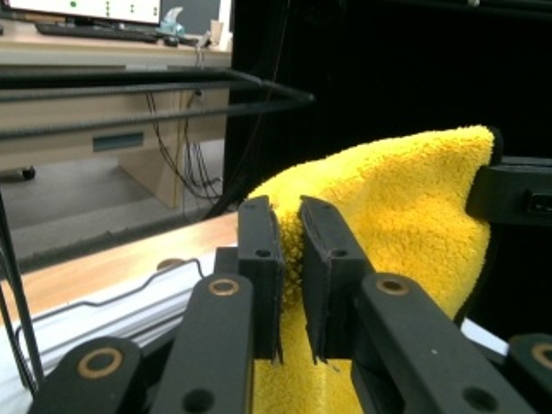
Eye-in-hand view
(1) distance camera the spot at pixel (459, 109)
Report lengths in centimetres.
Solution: 112.1 centimetres
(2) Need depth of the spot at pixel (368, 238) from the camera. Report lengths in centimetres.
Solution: 16.7 centimetres
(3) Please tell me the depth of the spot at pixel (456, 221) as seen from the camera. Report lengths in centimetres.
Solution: 17.1 centimetres
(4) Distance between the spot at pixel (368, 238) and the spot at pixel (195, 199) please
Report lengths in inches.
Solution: 69.9 inches
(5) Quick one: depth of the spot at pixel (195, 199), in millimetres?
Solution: 1884 millimetres
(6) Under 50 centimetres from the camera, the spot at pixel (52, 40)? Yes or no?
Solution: no
